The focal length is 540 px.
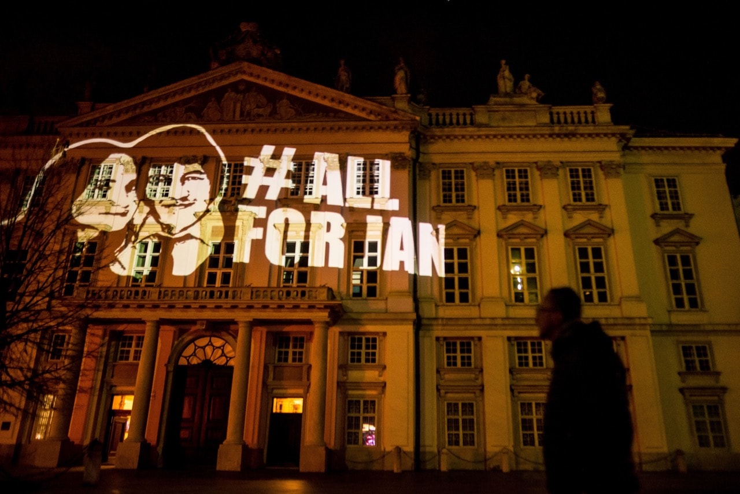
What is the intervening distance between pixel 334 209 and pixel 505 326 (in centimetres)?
998

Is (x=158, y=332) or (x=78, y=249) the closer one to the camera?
(x=78, y=249)

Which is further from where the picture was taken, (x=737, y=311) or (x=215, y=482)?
(x=737, y=311)

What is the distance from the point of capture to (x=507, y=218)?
27094 millimetres

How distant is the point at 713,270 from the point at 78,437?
101 feet

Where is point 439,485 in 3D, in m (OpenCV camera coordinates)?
(2.19, 7.55, 17.03)

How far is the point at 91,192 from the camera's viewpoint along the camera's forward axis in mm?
27594

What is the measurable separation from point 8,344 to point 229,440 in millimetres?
9661

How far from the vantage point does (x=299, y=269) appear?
25969 mm

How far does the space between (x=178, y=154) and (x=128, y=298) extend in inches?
333

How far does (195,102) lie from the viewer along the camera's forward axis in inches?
1137

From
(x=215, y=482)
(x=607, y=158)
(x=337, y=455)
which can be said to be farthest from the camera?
(x=607, y=158)

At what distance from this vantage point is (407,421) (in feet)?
75.5

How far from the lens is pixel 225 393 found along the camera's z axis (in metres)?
24.7

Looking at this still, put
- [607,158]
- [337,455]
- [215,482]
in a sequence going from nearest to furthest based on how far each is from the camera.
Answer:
[215,482] → [337,455] → [607,158]

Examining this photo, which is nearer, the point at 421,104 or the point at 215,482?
the point at 215,482

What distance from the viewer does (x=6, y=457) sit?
23.6 meters

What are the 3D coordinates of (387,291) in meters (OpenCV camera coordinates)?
(0.80, 2.08, 25.25)

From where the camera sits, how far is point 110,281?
2556 cm

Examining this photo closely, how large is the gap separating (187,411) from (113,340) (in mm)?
5023

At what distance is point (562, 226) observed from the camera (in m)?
26.7

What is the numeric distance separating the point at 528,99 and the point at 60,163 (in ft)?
77.5

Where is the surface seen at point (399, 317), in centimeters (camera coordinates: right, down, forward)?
(133, 322, 2442)
